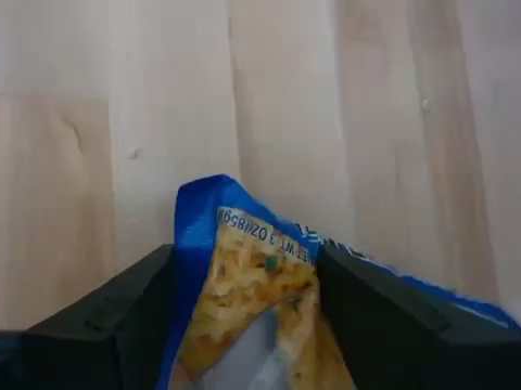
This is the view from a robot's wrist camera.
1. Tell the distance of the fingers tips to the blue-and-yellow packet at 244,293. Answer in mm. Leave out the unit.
18
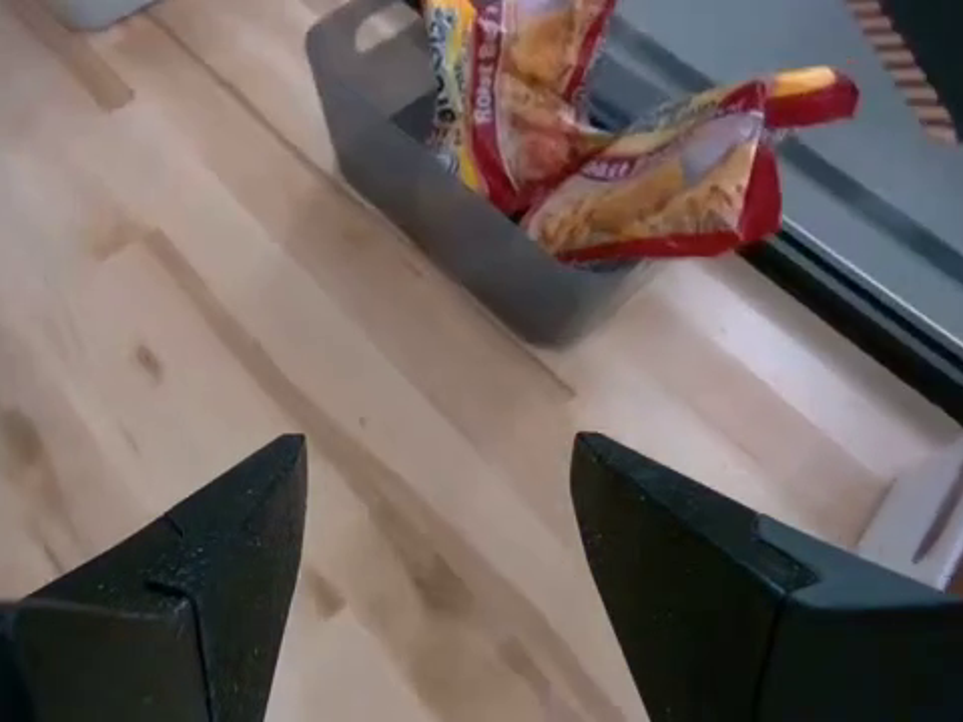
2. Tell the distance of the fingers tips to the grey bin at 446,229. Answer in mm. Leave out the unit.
221
